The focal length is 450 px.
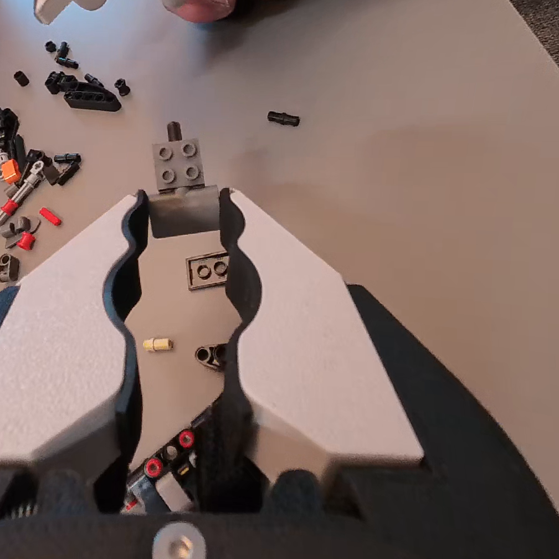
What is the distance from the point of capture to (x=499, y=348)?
7.27 inches

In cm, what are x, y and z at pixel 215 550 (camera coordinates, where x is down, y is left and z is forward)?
(3.0, 0.8, 5.2)

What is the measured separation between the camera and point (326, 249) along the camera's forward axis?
0.205 metres

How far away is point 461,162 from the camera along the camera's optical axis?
212 millimetres

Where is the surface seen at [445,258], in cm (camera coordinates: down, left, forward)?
(-1.0, -6.3, 19.8)

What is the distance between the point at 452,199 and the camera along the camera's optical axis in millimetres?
207

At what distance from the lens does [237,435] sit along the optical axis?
7.7 cm

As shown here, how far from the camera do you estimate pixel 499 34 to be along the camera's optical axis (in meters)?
0.233

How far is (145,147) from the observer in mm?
238

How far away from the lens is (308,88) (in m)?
0.237

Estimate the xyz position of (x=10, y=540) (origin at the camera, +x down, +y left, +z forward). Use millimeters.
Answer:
(29, 30, 47)

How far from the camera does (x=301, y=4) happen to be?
0.858ft
